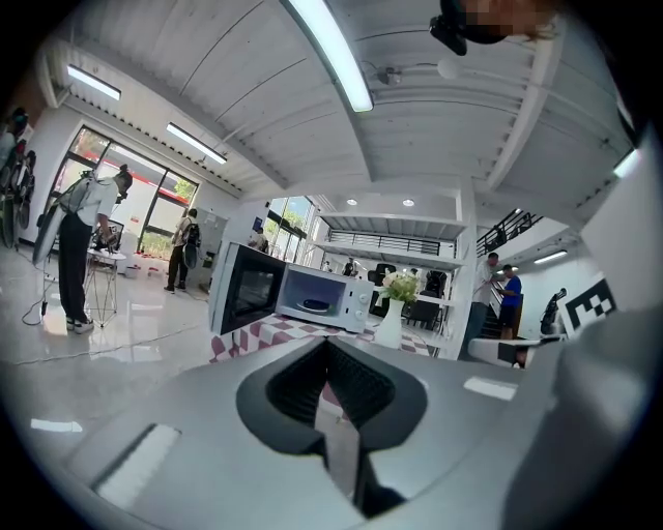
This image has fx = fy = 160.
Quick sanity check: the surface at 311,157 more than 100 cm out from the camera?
yes

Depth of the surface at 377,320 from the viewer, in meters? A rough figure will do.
~1.75 m

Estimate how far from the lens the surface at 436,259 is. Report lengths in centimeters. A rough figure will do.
~146 cm

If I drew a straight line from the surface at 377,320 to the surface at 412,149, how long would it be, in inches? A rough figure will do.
~92 in

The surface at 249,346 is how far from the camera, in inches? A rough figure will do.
~21 in

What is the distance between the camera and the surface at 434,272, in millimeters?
~2037 mm

